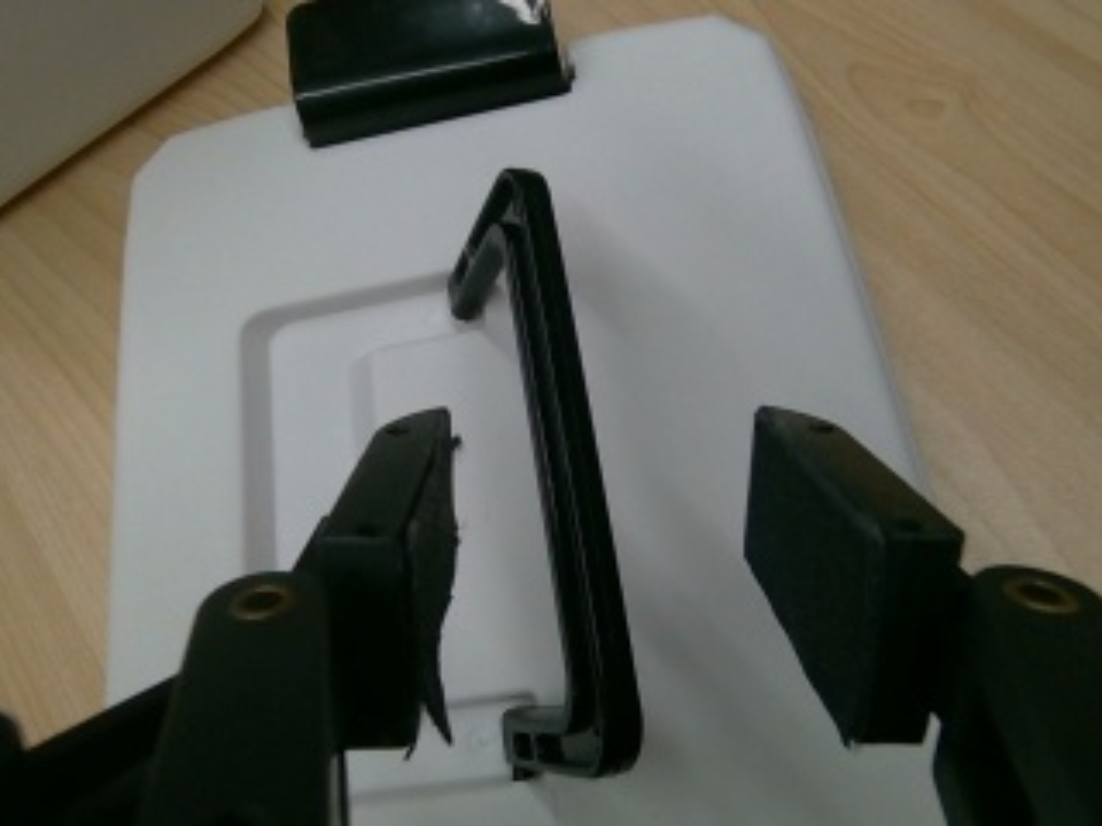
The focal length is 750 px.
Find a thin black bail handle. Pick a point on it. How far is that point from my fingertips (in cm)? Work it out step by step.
Where the fingertips would meet: pixel (598, 456), depth: about 11.2 cm
Thin black bail handle: pixel (552, 480), depth: about 12.0 cm
Forward = object depth - fingertip depth = 12.0 - 11.2 = 0.8 cm
Right of the fingertips: about -0.7 cm
Down from the fingertips: about 0.4 cm
Distance = sqrt(forward^2 + right^2 + down^2) = sqrt(0.8^2 + (-0.7)^2 + 0.4^2) = 1.1 cm
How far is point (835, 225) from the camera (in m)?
0.18
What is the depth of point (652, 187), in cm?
18.3
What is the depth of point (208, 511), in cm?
17.0
